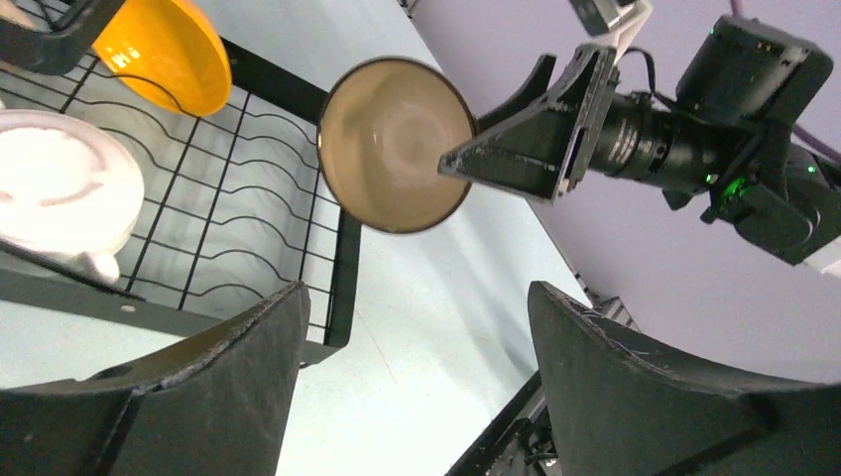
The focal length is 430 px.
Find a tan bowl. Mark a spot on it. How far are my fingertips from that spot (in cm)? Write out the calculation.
Where the fingertips would meet: at (416, 289), depth ≈ 14.9 cm
Tan bowl: at (395, 114), depth ≈ 33.7 cm
Forward = object depth − fingertip depth = 33.7 − 14.9 = 18.8 cm
Right of the fingertips ≈ -2.0 cm
Down from the fingertips ≈ -11.6 cm
Total distance = √(forward² + right² + down²) = √(18.8² + (-2.0)² + (-11.6)²) = 22.2 cm
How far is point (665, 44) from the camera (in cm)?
63.1
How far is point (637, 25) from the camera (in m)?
0.282
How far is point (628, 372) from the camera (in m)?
0.077
